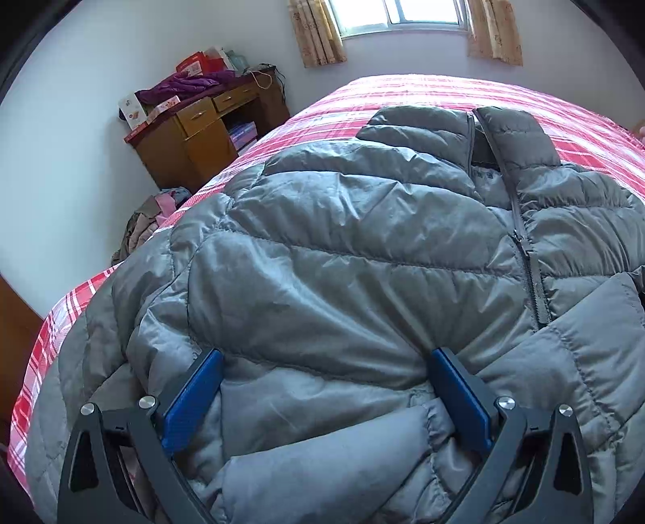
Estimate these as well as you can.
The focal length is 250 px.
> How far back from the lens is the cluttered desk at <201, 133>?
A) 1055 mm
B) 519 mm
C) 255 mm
A
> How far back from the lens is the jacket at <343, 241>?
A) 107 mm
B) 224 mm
A
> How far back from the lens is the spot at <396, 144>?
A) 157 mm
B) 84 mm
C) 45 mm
A
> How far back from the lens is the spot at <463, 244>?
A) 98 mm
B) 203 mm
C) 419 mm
A
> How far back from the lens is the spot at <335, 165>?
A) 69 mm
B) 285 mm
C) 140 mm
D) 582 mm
C
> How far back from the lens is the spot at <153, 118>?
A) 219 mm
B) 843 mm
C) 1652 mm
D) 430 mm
B
